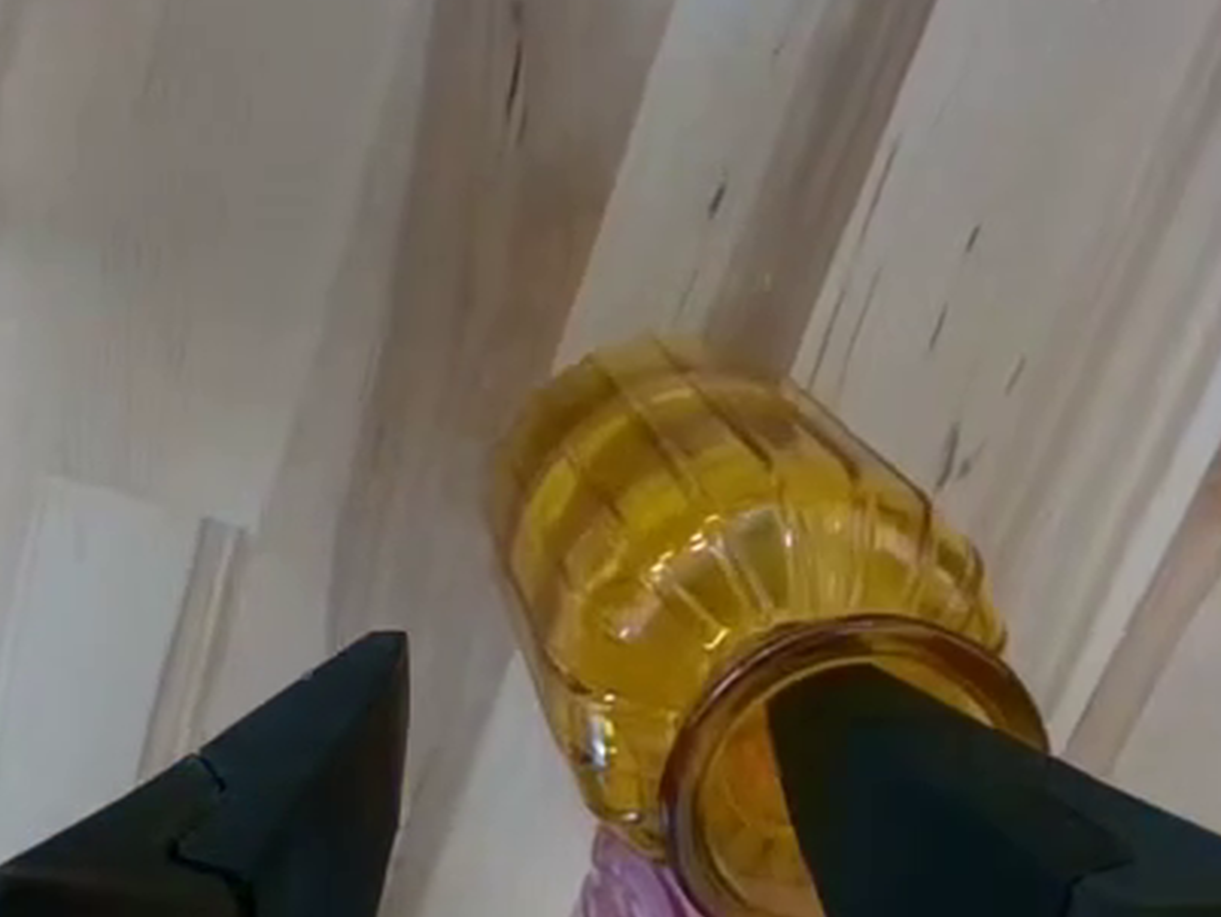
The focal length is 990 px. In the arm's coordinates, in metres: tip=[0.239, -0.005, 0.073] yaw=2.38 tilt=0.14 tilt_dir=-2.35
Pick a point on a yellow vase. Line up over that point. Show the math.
Yellow vase: pixel (733, 560)
Where the gripper would land: (604, 677)
Gap right in the picture ≈ 0.014 m
Gap up in the picture ≈ 0.015 m
Picture right, in the arm's axes = (cos(yaw), sin(yaw)) = (cos(2.38), sin(2.38)) = (-0.724, 0.690)
Picture up, in the arm's axes = (-sin(yaw), cos(yaw)) = (-0.690, -0.724)
Move = gap right × picture right + gap up × picture up = 0.014 × (-0.724, 0.690) + 0.015 × (-0.690, -0.724) = (-0.020, -0.001) m
Goal = tip + move = (0.239, -0.005) + (-0.020, -0.001) = (0.219, -0.006) m
Distance to move = √((-0.020)² + (-0.001)²) = 0.02002 m
Lined up before the move (within 0.02 m)? 0.02002 ≥ 0.02, so no
